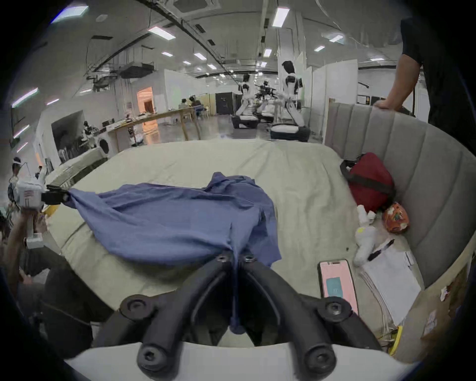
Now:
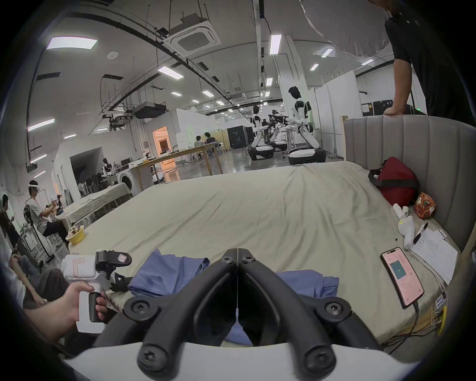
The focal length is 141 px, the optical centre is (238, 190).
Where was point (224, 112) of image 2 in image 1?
[215, 77]
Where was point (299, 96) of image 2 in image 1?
[292, 71]
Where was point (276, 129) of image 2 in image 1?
[265, 101]
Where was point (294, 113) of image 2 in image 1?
[284, 87]
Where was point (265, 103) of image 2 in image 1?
[260, 73]
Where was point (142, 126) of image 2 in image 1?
[126, 86]
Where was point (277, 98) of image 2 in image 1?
[273, 70]
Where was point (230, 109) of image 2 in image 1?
[222, 74]
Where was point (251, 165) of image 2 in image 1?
[233, 134]
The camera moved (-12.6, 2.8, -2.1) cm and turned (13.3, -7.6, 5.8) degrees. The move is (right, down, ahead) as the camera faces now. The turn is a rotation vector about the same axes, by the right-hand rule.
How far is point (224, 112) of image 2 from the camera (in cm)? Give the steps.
In image 1: (215, 77)
Lens distortion: too large to triangulate
Depth by eye: about 761.4 cm
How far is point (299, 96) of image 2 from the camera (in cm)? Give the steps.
In image 1: (292, 71)
Lens distortion: too large to triangulate
Depth by eye: about 201.1 cm
